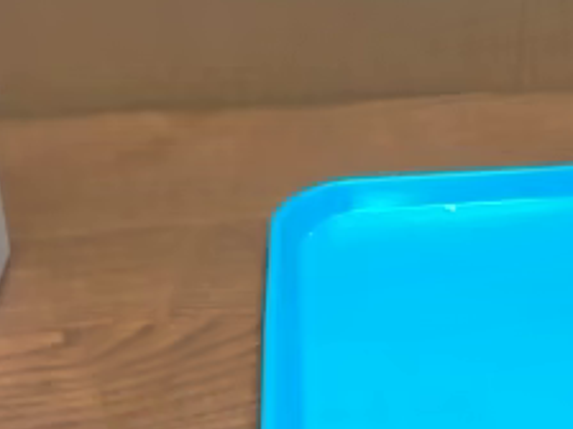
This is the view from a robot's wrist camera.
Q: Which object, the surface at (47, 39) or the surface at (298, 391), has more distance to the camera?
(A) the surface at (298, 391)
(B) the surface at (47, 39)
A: (B) the surface at (47, 39)
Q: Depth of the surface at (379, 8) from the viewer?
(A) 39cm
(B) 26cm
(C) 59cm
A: (C) 59cm
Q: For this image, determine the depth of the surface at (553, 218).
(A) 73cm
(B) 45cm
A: (B) 45cm
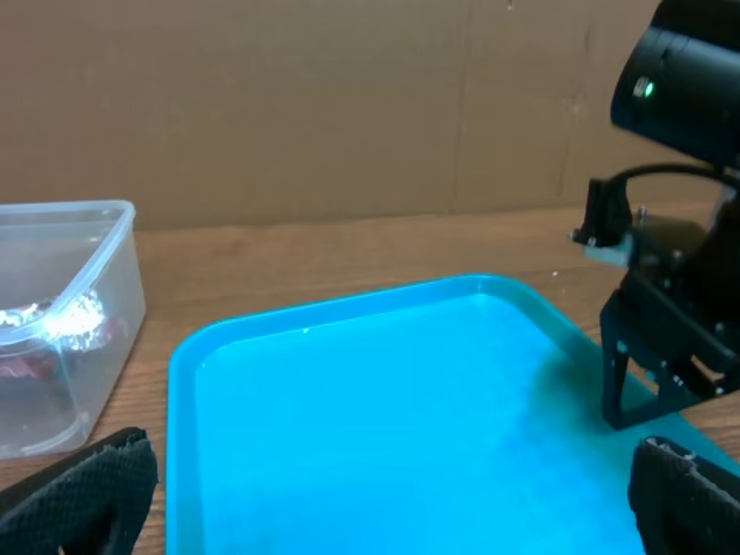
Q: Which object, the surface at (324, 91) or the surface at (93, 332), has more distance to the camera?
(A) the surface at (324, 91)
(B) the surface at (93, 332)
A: (A) the surface at (324, 91)
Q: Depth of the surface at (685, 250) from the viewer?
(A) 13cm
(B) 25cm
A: (B) 25cm
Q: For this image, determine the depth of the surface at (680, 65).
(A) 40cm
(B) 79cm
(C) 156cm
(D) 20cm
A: (D) 20cm
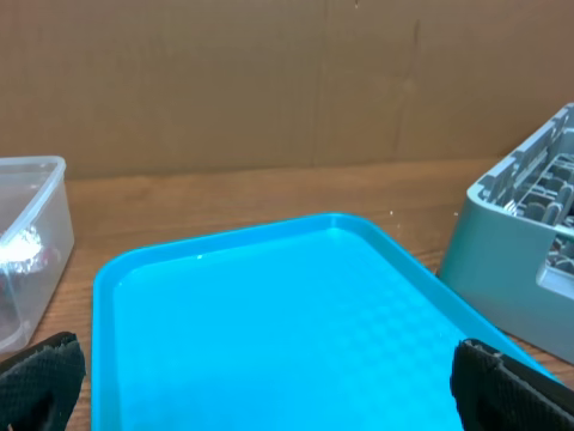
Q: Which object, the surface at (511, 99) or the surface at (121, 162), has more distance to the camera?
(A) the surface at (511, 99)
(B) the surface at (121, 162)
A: (A) the surface at (511, 99)
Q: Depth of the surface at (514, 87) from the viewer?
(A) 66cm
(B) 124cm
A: (A) 66cm
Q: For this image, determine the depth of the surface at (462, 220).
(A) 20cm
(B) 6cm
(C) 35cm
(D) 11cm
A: (C) 35cm
